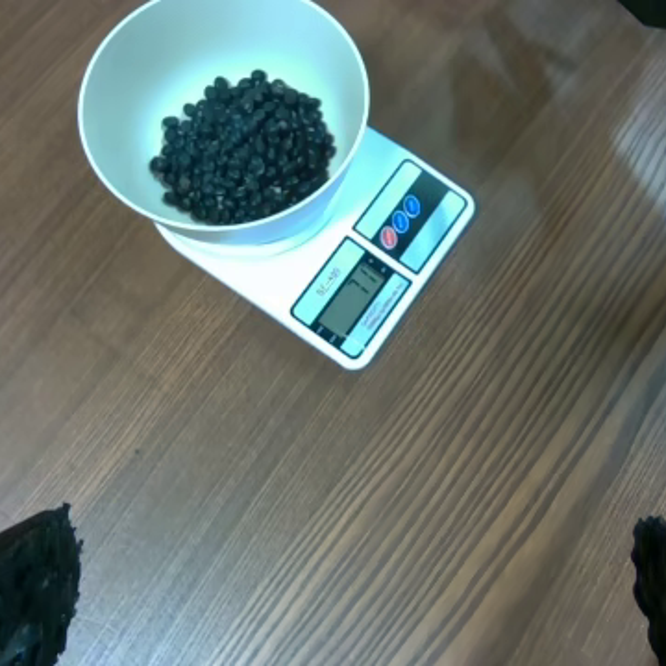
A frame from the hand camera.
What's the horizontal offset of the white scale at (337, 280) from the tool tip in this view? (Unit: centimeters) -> 2.2 cm left
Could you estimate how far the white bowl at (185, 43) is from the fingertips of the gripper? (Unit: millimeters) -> approx. 385 mm
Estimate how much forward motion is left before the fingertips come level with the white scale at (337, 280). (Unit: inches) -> approx. 12.1 in
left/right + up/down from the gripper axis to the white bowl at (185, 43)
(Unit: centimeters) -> 12.0 cm left and 7.2 cm up
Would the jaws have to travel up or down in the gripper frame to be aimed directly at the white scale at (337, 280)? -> down
